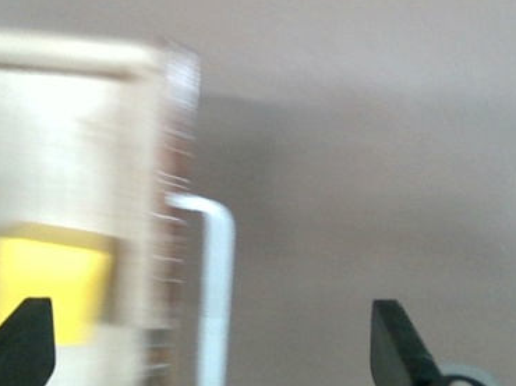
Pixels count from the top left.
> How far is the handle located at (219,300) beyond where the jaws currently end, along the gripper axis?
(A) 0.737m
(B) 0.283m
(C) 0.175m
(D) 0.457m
(B)
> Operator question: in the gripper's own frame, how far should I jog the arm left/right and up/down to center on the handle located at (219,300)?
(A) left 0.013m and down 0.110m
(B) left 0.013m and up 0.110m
(A)
